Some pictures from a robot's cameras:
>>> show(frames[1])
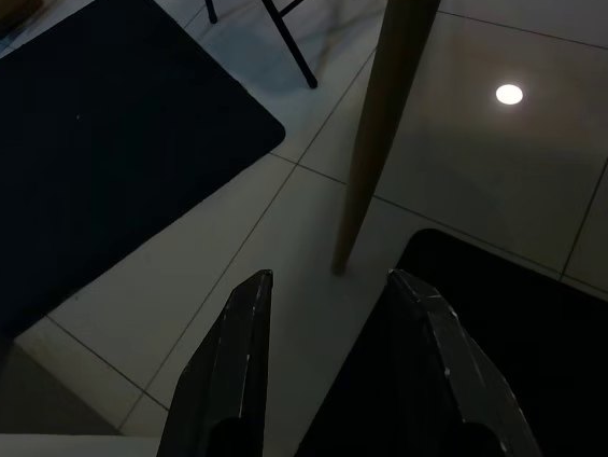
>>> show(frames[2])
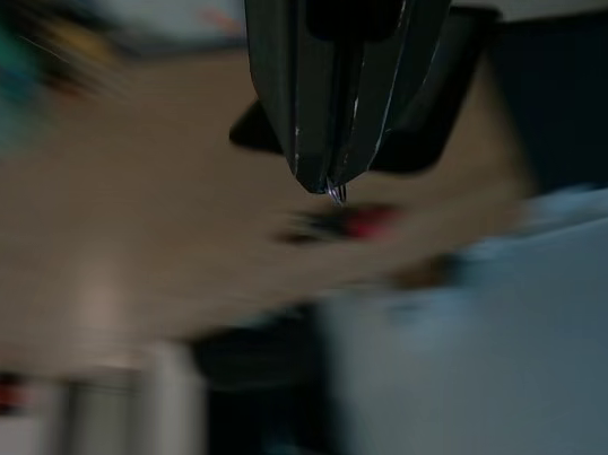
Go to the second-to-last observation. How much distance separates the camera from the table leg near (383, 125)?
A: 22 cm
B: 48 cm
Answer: B
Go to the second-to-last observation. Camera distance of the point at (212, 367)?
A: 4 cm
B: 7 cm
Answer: B
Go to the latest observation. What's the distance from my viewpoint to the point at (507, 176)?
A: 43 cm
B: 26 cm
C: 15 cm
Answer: A
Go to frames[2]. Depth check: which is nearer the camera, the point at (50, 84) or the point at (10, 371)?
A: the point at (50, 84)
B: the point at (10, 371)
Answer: A
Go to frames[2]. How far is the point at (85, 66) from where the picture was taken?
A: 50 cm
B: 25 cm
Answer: B
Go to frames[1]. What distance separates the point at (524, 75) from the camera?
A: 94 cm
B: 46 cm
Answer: A
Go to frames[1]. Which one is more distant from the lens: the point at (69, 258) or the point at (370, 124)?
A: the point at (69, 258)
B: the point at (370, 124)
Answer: A
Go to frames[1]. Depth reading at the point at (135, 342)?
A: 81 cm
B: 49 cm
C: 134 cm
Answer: A
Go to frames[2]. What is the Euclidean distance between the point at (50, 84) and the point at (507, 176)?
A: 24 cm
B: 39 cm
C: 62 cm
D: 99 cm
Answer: B
